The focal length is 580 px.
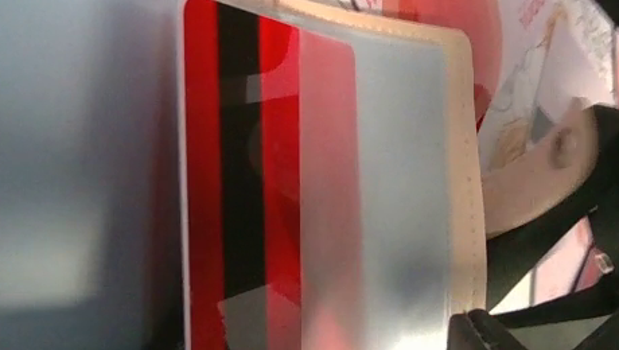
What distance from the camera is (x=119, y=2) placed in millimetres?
89

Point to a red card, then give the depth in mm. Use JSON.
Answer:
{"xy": [240, 214], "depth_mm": 99}

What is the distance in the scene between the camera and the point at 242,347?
0.335ft

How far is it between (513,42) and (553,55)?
1.14 inches

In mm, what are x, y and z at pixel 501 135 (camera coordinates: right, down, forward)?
(57, -12, 170)

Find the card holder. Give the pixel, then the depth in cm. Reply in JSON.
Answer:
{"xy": [392, 147], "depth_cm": 13.2}

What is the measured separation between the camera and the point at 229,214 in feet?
0.319

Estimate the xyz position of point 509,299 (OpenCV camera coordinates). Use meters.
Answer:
(0.060, 0.037, 0.177)

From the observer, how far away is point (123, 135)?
92 mm

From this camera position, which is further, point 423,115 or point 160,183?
point 423,115

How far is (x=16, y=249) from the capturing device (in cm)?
8.3

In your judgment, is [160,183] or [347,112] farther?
[347,112]

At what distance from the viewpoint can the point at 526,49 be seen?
7.05 inches

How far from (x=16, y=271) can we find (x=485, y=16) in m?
0.133

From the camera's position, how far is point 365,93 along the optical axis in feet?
0.410

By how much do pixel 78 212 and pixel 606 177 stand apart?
4.68 inches

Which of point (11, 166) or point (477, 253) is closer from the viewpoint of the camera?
point (11, 166)

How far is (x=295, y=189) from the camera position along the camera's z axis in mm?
109

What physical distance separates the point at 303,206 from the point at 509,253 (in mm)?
61
